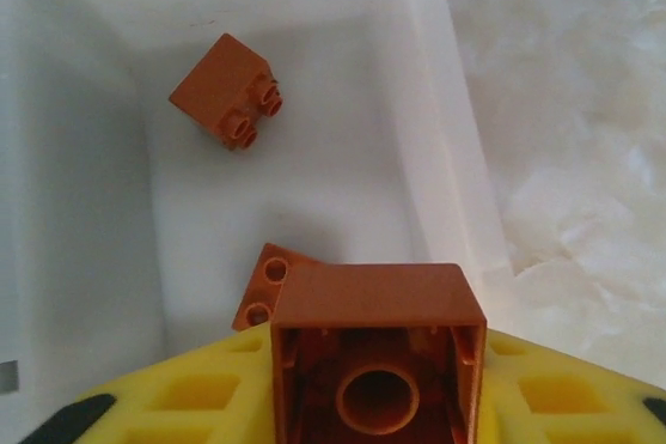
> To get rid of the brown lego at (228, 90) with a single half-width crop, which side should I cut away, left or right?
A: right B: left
B
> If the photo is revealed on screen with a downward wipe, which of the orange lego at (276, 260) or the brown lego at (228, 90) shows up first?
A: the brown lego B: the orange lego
A
